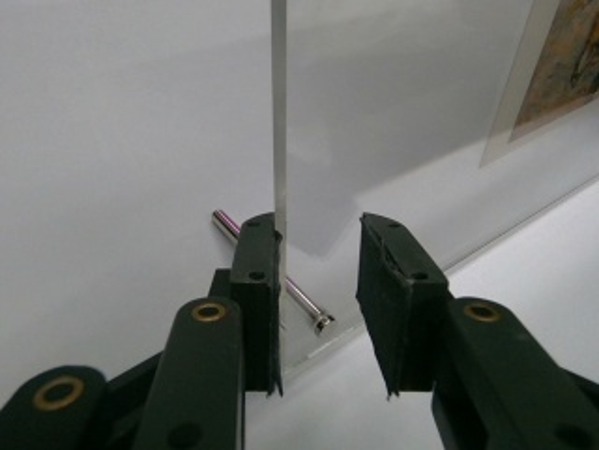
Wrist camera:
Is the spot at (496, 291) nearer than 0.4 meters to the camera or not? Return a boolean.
True

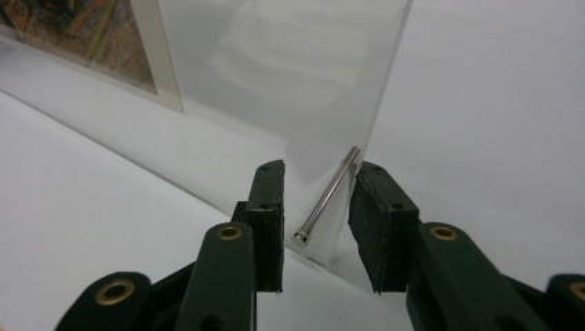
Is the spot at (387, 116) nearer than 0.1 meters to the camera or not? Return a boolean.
False

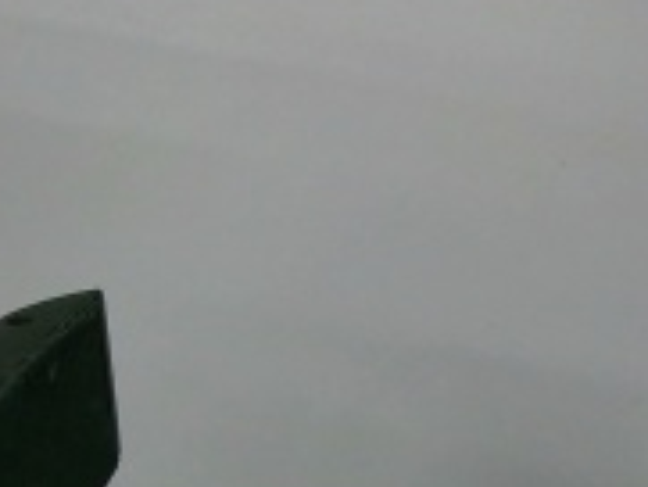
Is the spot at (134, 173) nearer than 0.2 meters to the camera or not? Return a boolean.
False

